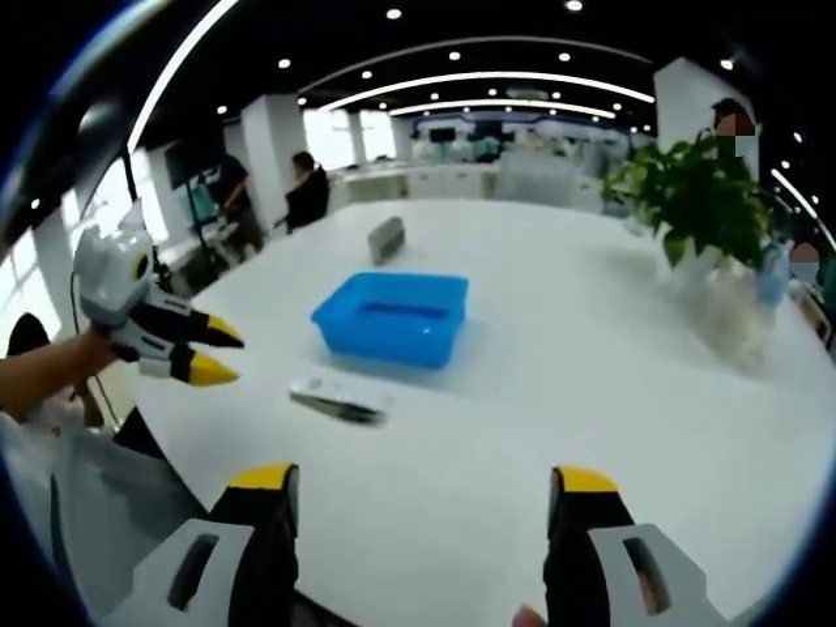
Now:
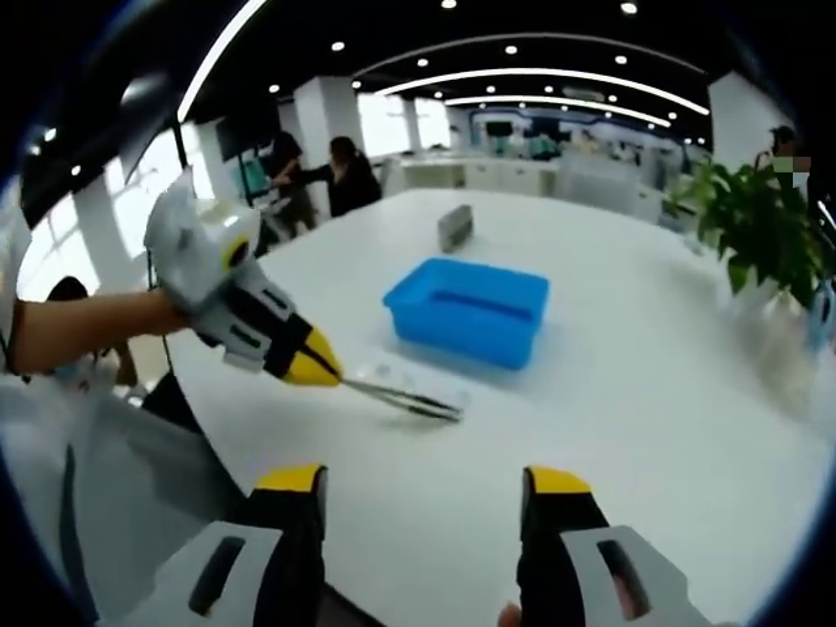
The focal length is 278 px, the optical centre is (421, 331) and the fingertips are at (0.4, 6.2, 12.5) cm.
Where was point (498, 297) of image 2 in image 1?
[421, 302]
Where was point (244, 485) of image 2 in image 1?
[207, 502]
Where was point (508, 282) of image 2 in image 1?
[429, 287]
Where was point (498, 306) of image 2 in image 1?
[422, 311]
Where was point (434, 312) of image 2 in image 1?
[361, 324]
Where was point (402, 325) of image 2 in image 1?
[332, 339]
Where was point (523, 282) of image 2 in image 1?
[442, 285]
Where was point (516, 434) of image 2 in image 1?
[441, 428]
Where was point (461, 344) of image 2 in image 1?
[384, 350]
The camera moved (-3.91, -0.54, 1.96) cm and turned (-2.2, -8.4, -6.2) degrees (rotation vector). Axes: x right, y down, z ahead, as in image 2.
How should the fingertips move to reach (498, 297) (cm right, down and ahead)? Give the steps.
Match in image 1: (421, 302)
Lens distortion: too large to triangulate
Depth by eye: about 35.2 cm
Right of the camera: about 10.0 cm
Down from the camera: about -4.5 cm
Offset = (right, down, depth) - fingertips = (10.0, -4.5, 35.2) - (0.4, 6.2, 12.5) = (9.6, -10.7, 22.7) cm
If I closed now, would that point be between the fingertips? no
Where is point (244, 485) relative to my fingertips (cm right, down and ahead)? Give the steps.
Match in image 1: (207, 502)
Lens distortion: too large to triangulate
Depth by eye: about 19.1 cm
Right of the camera: about -16.5 cm
Down from the camera: about 14.4 cm
Offset = (right, down, depth) - fingertips = (-16.5, 14.4, 19.1) - (0.4, 6.2, 12.5) = (-16.9, 8.2, 6.6) cm
If I closed now, would that point be between the fingertips? no
